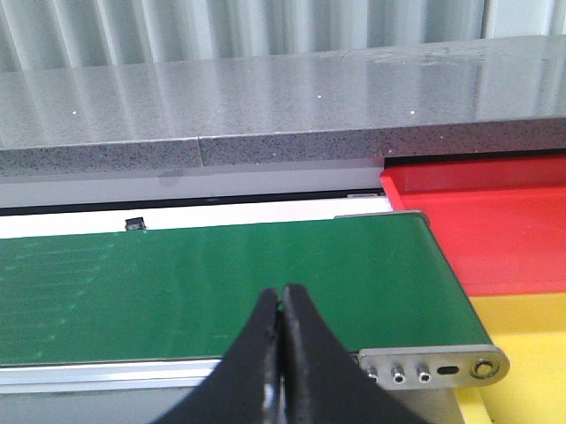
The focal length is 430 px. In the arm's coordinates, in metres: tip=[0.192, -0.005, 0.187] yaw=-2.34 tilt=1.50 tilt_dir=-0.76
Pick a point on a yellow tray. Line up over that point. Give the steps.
Yellow tray: pixel (531, 331)
Spot straight below the gripper: below the image
Gap right in the image ≈ 0.164 m
Gap up in the image ≈ 0.167 m
Image right, in the arm's axes = (cos(yaw), sin(yaw)) = (cos(-2.34), sin(-2.34)) = (-0.696, -0.718)
Image up, in the arm's axes = (-sin(yaw), cos(yaw)) = (0.718, -0.696)
Move = gap right * image right + gap up * image up = 0.164 * (-0.696, -0.718) + 0.167 * (0.718, -0.696) = (0.006, -0.234) m
Target = tip + move = (0.192, -0.005) + (0.006, -0.234) = (0.198, -0.239) m
Distance to move = sqrt(0.006^2 + (-0.234)^2) = 0.234 m
Lined up to begin with (within 0.02 m)? 0.234 >= 0.02, so no
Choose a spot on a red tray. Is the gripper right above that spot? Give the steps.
Red tray: pixel (495, 225)
Spot straight below the gripper: below the image
Gap right in the image ≈ 0.207 m
Gap up in the image ≈ 0.325 m
Image right, in the arm's axes = (cos(yaw), sin(yaw)) = (cos(-2.34), sin(-2.34)) = (-0.696, -0.718)
Image up, in the arm's axes = (-sin(yaw), cos(yaw)) = (0.718, -0.696)
Move = gap right * image right + gap up * image up = 0.207 * (-0.696, -0.718) + 0.325 * (0.718, -0.696) = (0.089, -0.375) m
Target = tip + move = (0.192, -0.005) + (0.089, -0.375) = (0.281, -0.380) m
Distance to move = sqrt(0.089^2 + (-0.375)^2) = 0.385 m
Lined up (within 0.02 m)? 0.385 >= 0.02, so no
